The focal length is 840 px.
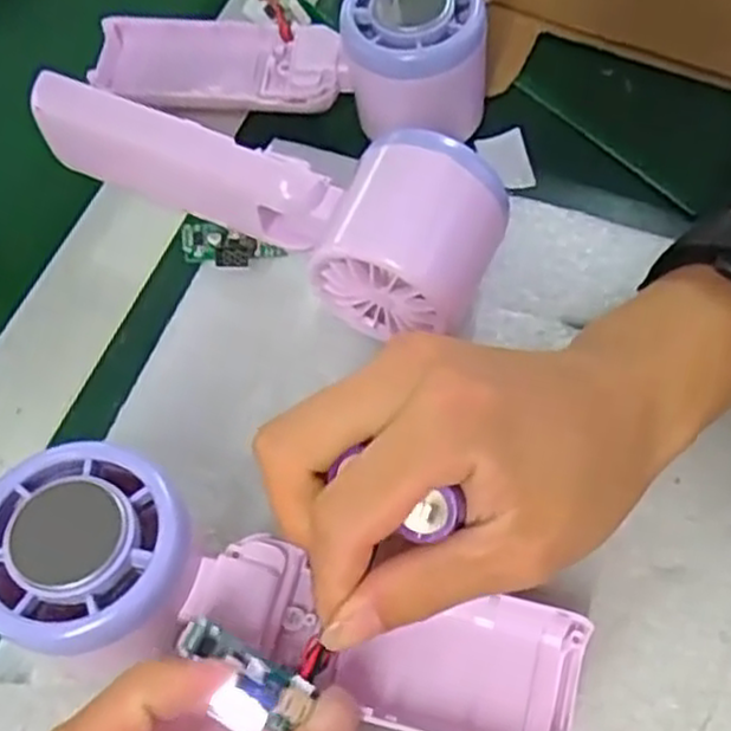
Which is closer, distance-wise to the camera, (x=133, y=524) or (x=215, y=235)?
(x=133, y=524)

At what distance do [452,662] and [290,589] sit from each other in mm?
51

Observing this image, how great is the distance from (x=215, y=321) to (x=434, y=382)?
5.48 inches

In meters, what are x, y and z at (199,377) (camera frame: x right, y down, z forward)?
(-0.060, 0.005, 0.310)

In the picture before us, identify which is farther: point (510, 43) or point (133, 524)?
point (510, 43)

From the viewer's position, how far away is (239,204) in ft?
0.989

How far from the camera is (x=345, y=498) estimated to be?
203mm

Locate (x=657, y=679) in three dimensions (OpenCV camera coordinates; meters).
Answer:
(0.088, 0.095, 0.244)

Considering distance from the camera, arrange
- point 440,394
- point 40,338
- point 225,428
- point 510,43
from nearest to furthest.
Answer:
1. point 440,394
2. point 225,428
3. point 40,338
4. point 510,43

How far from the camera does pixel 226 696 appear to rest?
0.190m

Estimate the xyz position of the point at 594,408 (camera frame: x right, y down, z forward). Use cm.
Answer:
(6.3, 1.2, 22.7)

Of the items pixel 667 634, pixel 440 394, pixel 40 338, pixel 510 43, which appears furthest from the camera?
pixel 510 43

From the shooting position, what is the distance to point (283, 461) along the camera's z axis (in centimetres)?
21.3

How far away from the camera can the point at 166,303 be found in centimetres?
32.8

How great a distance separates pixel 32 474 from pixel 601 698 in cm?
17.5

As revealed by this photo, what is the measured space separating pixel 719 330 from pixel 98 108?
0.218 meters

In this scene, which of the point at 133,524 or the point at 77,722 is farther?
the point at 133,524

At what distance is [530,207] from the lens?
0.334 m

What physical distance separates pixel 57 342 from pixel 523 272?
18.1 centimetres

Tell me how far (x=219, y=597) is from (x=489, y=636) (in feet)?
0.254

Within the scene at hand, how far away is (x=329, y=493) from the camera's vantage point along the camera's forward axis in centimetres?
20.6

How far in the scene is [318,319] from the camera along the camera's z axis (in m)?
0.317

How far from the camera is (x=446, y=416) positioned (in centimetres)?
20.2
